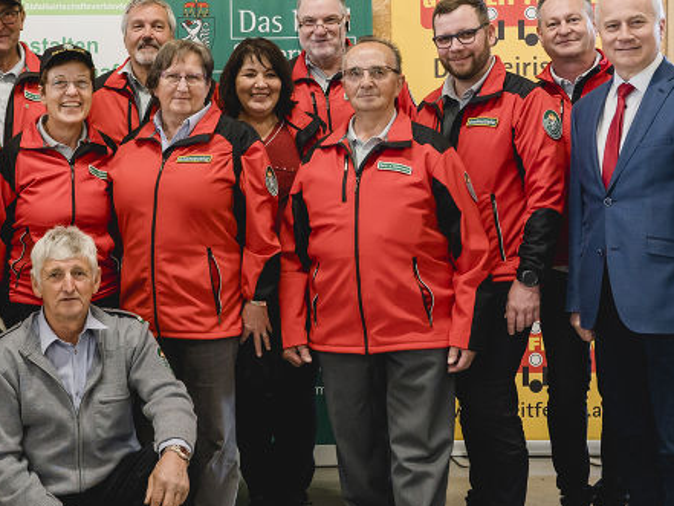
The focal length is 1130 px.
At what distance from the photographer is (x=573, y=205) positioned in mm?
3290

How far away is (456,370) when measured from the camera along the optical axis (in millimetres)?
3230

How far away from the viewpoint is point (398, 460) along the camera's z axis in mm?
3282

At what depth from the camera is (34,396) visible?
2994 mm

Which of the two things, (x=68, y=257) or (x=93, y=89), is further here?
(x=93, y=89)

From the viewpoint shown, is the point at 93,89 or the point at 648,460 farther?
the point at 93,89

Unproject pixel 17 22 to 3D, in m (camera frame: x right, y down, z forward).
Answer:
(-1.11, -0.80, 3.89)

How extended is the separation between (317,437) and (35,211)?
2.14 m

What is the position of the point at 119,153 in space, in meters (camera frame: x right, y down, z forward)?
(-0.67, -0.30, 3.43)

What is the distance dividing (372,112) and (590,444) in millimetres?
2528

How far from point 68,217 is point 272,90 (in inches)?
30.8

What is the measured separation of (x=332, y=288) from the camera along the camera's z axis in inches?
128

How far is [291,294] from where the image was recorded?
11.1 ft

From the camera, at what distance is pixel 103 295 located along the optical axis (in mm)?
3470

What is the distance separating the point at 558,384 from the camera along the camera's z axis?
3670mm

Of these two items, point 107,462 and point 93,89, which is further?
point 93,89

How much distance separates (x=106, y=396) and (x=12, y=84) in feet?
4.54

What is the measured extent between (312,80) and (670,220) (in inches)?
57.1

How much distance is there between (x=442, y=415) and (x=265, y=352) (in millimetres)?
640

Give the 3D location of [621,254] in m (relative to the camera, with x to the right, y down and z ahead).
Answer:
(0.75, 0.01, 3.02)

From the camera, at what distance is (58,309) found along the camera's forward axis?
9.70 ft
